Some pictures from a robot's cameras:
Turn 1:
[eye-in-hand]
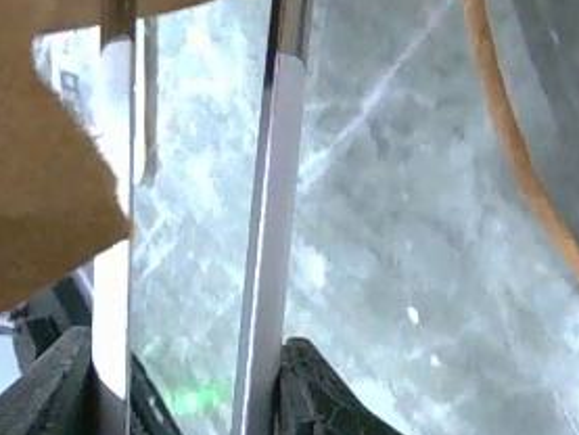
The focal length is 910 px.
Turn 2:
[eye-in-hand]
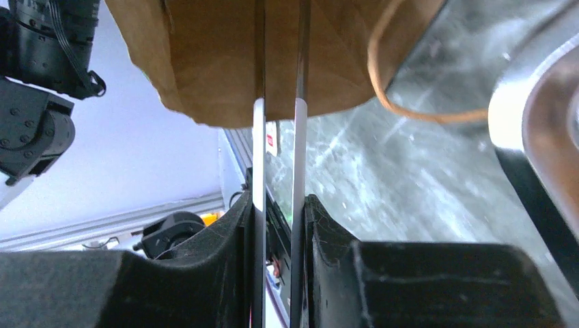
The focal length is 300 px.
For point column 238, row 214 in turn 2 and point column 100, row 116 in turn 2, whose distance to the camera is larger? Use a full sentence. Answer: Of point column 238, row 214 in turn 2 and point column 100, row 116 in turn 2, the one with the larger depth is point column 100, row 116 in turn 2.
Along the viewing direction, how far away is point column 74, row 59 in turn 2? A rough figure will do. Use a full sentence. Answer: Along the camera's viewing axis, point column 74, row 59 in turn 2 is 28 cm out.
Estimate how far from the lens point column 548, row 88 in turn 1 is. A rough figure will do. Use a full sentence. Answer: Point column 548, row 88 in turn 1 is at a depth of 16 cm.
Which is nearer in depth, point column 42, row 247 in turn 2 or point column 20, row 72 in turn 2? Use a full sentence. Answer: Between point column 42, row 247 in turn 2 and point column 20, row 72 in turn 2, the one closer to the camera is point column 20, row 72 in turn 2.
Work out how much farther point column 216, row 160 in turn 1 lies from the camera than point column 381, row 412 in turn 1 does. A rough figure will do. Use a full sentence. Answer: From the camera, point column 216, row 160 in turn 1 is more distant than point column 381, row 412 in turn 1 by 5 cm.
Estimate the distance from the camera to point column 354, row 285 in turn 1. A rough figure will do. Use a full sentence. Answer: Seen from the camera, point column 354, row 285 in turn 1 lies at a depth of 22 cm.
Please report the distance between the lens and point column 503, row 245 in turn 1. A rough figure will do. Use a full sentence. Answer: The image puts point column 503, row 245 in turn 1 at a depth of 18 cm.
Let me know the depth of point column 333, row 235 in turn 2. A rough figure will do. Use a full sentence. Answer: The range from the camera to point column 333, row 235 in turn 2 is 9 cm.
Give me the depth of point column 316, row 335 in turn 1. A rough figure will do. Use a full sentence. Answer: Point column 316, row 335 in turn 1 appears at a camera distance of 23 cm.
